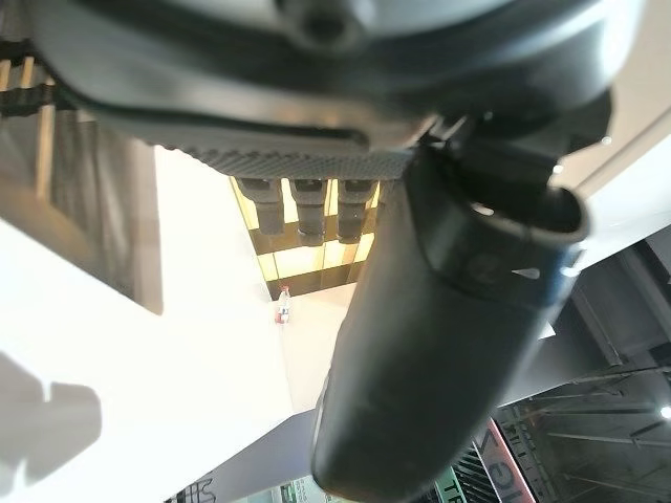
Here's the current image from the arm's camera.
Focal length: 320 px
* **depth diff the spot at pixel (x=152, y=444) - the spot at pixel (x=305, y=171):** 98 mm
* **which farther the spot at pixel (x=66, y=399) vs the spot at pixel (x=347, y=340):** the spot at pixel (x=66, y=399)
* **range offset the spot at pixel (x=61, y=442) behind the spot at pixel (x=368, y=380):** 34 mm
